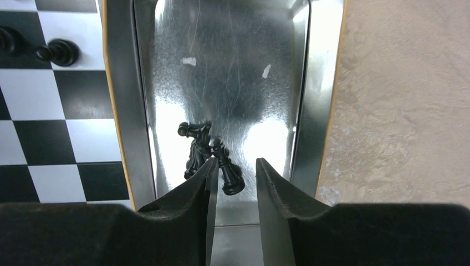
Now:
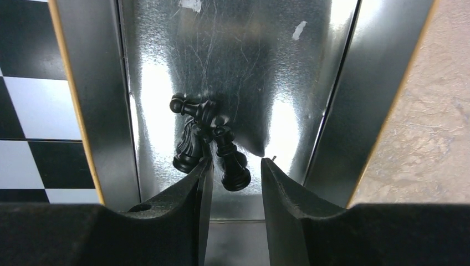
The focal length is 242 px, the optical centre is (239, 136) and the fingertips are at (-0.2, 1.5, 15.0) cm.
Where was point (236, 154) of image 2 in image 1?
[231, 165]
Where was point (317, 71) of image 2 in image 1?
[284, 98]
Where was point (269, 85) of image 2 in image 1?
[250, 111]
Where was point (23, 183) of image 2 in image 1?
[70, 197]
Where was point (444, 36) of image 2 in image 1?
[378, 65]
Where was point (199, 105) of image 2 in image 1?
[199, 129]
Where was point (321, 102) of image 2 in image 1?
[292, 121]
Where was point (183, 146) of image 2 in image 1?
[190, 162]
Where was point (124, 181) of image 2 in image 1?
[145, 193]
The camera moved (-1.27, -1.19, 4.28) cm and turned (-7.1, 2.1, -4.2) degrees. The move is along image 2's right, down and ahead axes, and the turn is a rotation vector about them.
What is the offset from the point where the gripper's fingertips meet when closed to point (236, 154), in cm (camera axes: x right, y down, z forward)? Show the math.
Same point in image 1: (231, 165)
Lens distortion: small
Without the rotation = (231, 165) rotated by (7.1, -2.1, 4.2) degrees = (221, 134)
Disparity in y = 134 - 154 = -20 px
Pixels from centre = 134 - 136 = -2 px
Depth = (focal length * move down - pixels from centre * move ahead) / disparity = (242 * (-1.19) - (-2) * 4.28) / (-20) = (-287.98 - (-8.56)) / (-20) = -279.42 / (-20) = 14.0 cm
Right of the camera = (x - centre x) * depth / focal length = (236 - 239) * 14.0 / 242 = -0.2 cm
Down from the camera = (y - centre y) * depth / focal length = (154 - 136) * 14.0 / 242 = 1.0 cm
Offset = (right, down, depth) - fingertips = (-0.2, 1.0, 14.0) - (-0.2, 1.5, 15.0) = (0.0, -0.5, -1.0) cm
If I closed now, would that point be between the fingertips? maybe
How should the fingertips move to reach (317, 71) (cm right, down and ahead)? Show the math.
Same point in image 1: (284, 98)
Lens distortion: small
Without the rotation = (284, 98) rotated by (7.1, -2.1, 4.2) degrees = (280, 70)
Disparity in x = 280 - 317 = -37 px
Pixels from centre = 280 - 239 = 41 px
Depth = (focal length * move right - pixels from centre * move ahead) / disparity = (242 * (-1.27) - 41 * 4.28) / (-37) = (-307.34 - 175.48) / (-37) = -482.82 / (-37) = 13.0 cm
Right of the camera = (x - centre x) * depth / focal length = (317 - 239) * 13.0 / 242 = 4.2 cm
Down from the camera = (y - centre y) * depth / focal length = (71 - 136) * 13.0 / 242 = -3.5 cm
Offset = (right, down, depth) - fingertips = (4.2, -3.5, 13.0) - (-0.2, 1.5, 15.0) = (4.4, -5.0, -2.0) cm
If I closed now, would that point be between the fingertips? no
